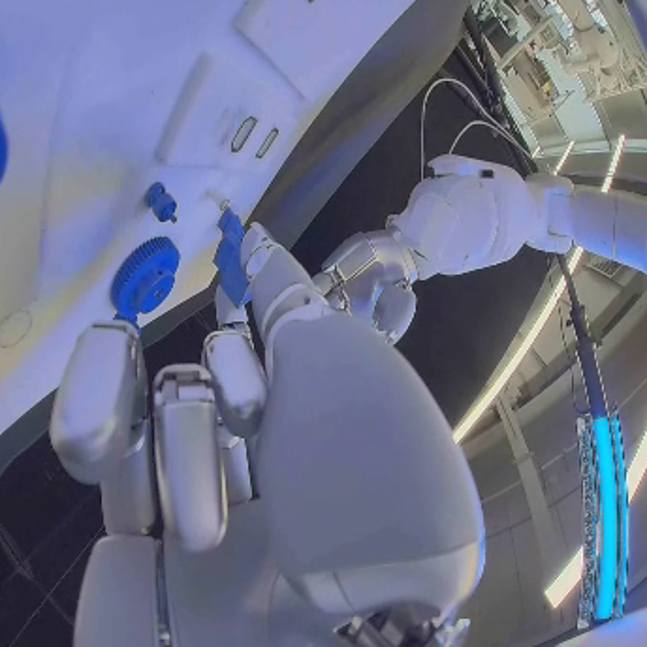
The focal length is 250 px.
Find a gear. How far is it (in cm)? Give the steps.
Position in the image: (143, 277)
Endpoints: (115, 309), (176, 248)
Size in the image = √((176 - 115)² + (309 - 248)²) = 86 px
True size ≈ 5.9 cm
Distance from the camera = focal length · true size / size in the image = 250 · 5.9 / 86 = 17.2 cm
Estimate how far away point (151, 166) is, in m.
0.113
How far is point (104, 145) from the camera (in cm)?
7.8
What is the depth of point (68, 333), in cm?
13.5
